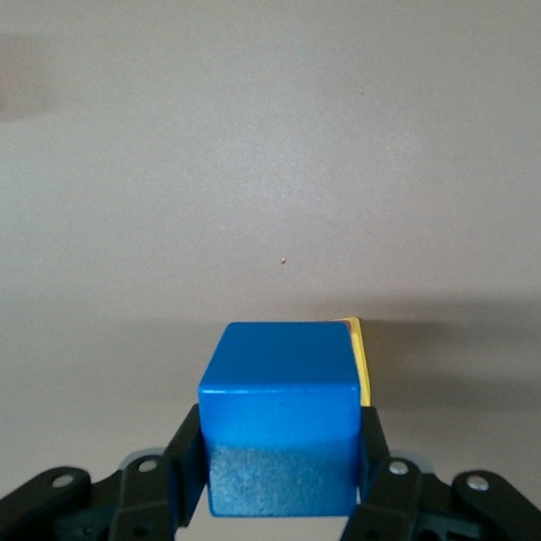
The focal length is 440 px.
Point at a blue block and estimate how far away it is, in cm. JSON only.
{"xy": [280, 389], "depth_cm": 13.0}
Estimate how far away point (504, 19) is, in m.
0.27
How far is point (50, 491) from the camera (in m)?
0.10
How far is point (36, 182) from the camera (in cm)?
30.9
